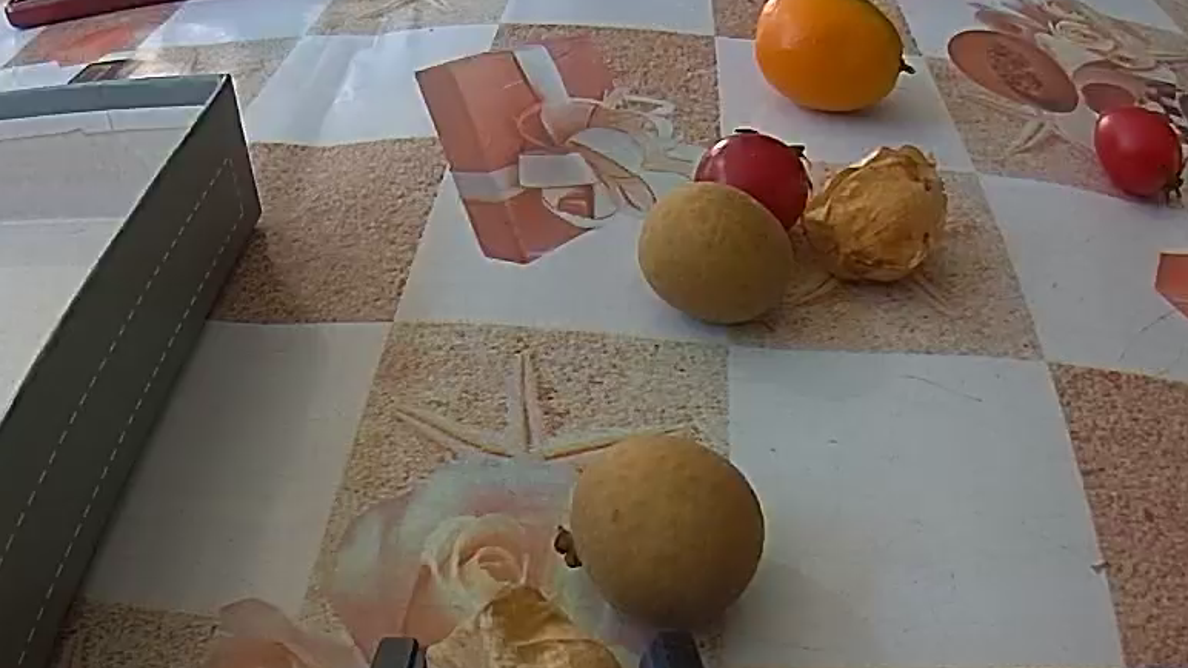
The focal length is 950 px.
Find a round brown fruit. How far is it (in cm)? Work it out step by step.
Location: (670, 533)
Edge pixels: (593, 455), (736, 598)
Apparent span = √((736 - 593)² + (598 - 455)²) = 202 px
True span ≈ 2.7 cm
Depth = focal length × true span / apparent span = 950 × 2.7 / 202 = 12.7 cm
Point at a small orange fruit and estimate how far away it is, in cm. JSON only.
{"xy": [831, 53], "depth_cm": 20.7}
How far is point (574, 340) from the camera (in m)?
0.17
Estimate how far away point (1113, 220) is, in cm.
19.4
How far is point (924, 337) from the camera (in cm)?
16.9
